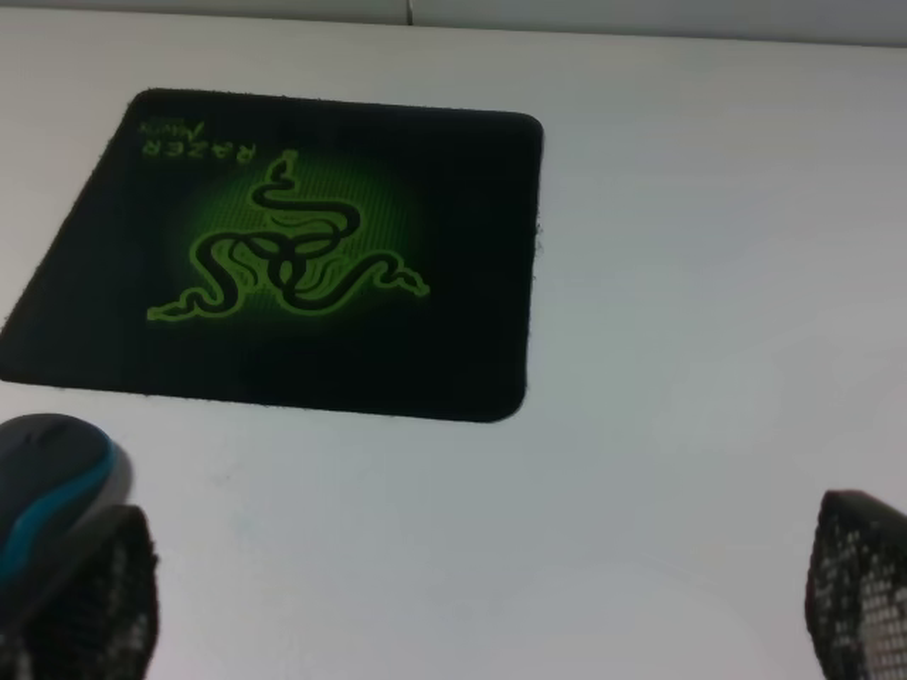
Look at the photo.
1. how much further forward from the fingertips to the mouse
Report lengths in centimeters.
24 cm
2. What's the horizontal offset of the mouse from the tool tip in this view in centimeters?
17 cm to the left
